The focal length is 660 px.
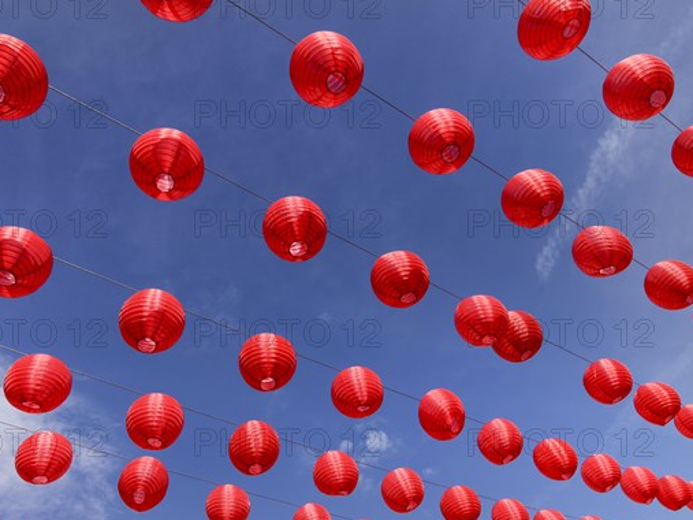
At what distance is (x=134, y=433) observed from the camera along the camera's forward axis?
7.46 metres

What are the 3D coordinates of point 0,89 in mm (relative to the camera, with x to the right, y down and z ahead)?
(-2901, -1428, 5471)

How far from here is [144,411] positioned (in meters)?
7.50

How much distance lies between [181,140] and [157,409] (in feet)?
10.4

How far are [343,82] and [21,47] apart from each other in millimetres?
2822

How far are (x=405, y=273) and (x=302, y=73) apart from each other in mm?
2493

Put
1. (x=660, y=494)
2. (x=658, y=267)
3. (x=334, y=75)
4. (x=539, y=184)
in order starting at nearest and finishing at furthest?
(x=334, y=75), (x=539, y=184), (x=658, y=267), (x=660, y=494)

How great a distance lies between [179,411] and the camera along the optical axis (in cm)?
778

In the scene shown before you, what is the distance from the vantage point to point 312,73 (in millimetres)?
6189

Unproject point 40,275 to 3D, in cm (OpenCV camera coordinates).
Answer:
(-297, 15, 634)

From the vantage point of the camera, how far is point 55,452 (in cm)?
754

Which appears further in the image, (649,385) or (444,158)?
(649,385)

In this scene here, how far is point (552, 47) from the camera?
21.8 ft

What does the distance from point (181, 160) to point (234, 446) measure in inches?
144

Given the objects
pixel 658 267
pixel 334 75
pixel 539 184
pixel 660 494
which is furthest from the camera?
pixel 660 494

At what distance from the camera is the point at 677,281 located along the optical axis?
8559 millimetres

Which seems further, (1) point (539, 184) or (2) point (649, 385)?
(2) point (649, 385)

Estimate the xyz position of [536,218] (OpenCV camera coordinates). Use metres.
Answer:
(2.12, -0.47, 7.45)

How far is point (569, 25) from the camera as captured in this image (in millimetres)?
6529

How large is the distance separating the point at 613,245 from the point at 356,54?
388 cm

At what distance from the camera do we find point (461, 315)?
809 centimetres

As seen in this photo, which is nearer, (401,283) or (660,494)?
(401,283)

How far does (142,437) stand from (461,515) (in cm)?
494
